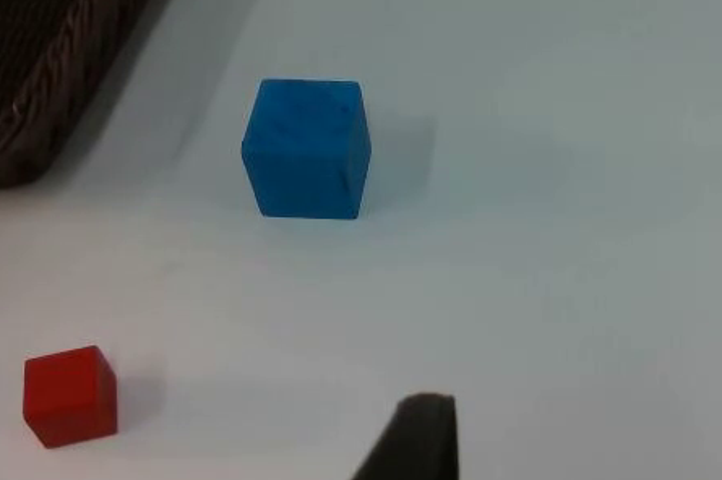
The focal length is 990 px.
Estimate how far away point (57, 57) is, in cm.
48.9
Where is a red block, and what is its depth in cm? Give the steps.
Pixel: (70, 385)
Endpoints: (60, 352), (79, 441)
Span in the image = √((79 - 60)² + (441 - 352)²) = 91 px
Actual span ≈ 3.8 cm
Distance = focal length · actual span / span in the image = 990 · 3.8 / 91 = 41.3 cm
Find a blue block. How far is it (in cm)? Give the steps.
Pixel: (304, 146)
Endpoints: (304, 216), (308, 81)
Span in the image = √((308 - 304)² + (216 - 81)²) = 135 px
Actual span ≈ 6.7 cm
Distance = focal length · actual span / span in the image = 990 · 6.7 / 135 = 49.1 cm
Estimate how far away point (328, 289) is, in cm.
47.1
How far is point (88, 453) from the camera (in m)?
0.419
